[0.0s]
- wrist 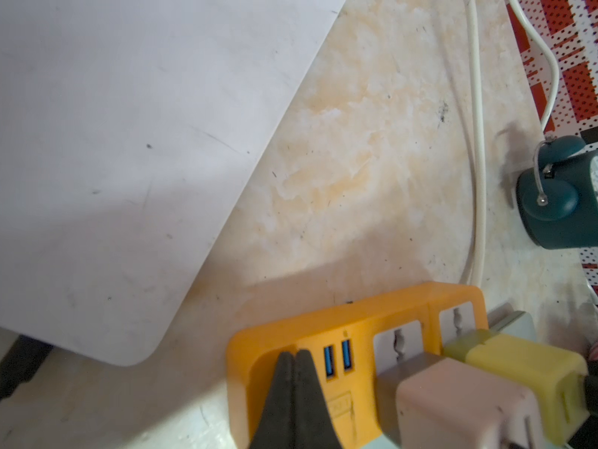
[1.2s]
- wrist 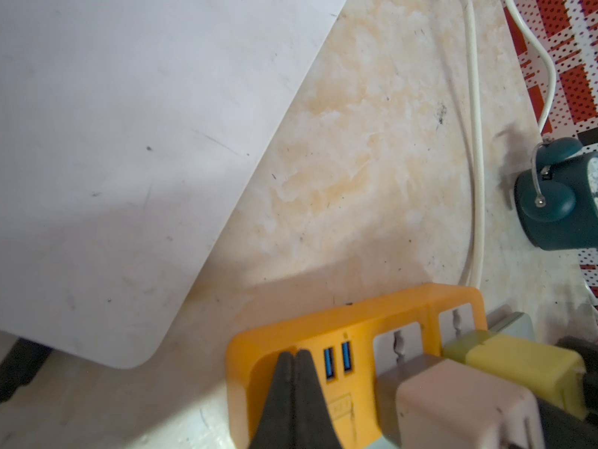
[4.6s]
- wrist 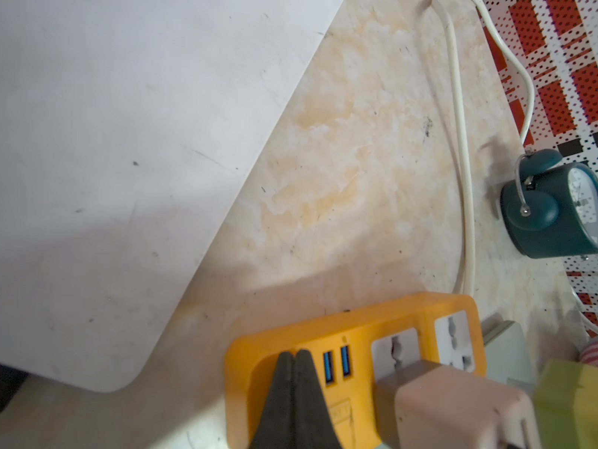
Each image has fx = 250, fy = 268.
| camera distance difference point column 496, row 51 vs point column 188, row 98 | 0.274m |
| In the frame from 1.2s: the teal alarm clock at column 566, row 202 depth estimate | 0.228m |
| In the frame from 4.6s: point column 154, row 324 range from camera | 0.091m |
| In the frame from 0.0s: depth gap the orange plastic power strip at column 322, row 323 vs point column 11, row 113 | 0.040m |
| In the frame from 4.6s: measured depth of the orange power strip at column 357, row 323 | 0.124m |
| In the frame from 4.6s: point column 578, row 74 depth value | 0.335m |
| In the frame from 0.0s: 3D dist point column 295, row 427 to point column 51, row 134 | 0.114m |
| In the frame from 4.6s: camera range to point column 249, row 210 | 0.130m |
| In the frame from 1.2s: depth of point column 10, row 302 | 0.074m |
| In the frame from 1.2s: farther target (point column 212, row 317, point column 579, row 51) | point column 579, row 51 |
